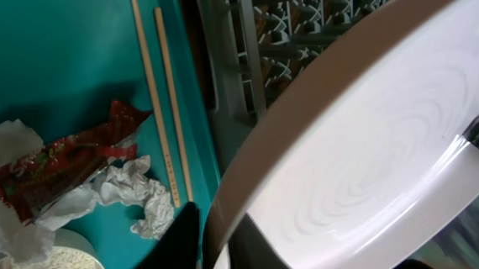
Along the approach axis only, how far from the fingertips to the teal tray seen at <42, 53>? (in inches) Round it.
6 inches

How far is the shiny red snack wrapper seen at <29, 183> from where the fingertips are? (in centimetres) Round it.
19 centimetres

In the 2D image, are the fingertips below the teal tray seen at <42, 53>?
yes

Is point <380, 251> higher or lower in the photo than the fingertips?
lower

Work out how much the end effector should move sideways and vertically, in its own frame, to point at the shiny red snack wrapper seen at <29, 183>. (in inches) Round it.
left 6 inches, down 3 inches

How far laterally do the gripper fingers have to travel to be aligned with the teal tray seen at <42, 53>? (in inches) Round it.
left 6 inches

